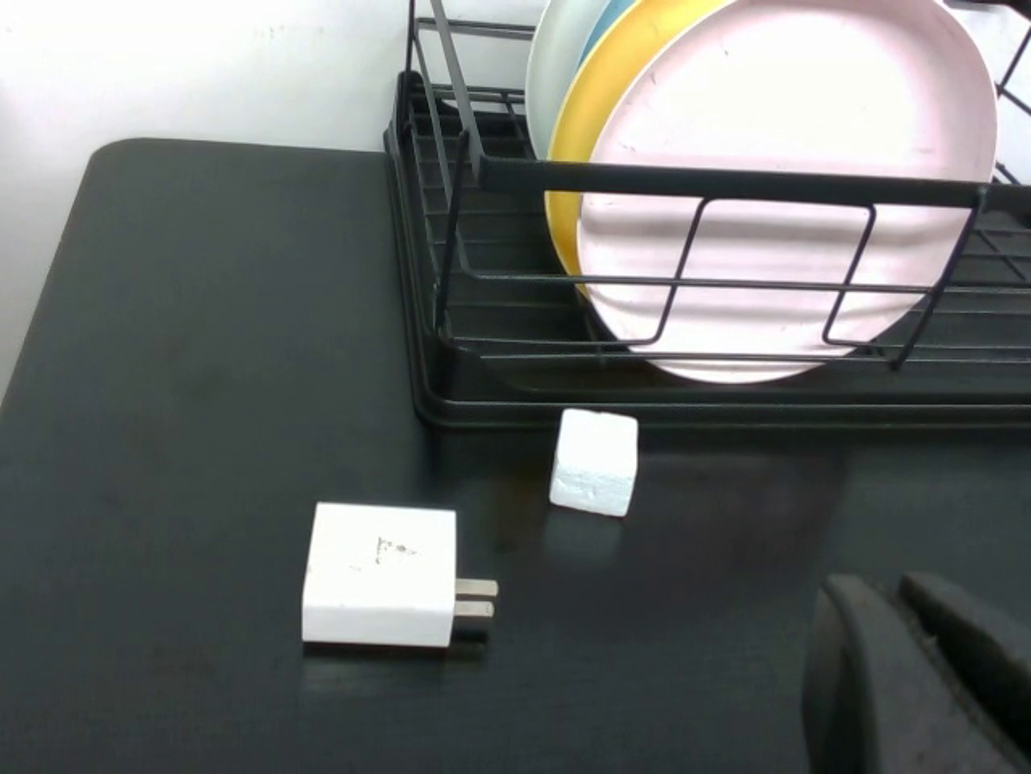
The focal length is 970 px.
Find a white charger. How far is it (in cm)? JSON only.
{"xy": [380, 584], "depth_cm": 34.2}
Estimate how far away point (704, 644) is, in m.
0.38
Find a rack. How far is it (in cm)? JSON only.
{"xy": [509, 347], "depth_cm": 48.8}
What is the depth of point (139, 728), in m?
0.32
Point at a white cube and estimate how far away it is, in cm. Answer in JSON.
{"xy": [596, 452], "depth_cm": 41.7}
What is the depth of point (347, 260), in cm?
55.6
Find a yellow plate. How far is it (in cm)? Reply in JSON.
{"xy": [603, 84], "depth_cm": 43.3}
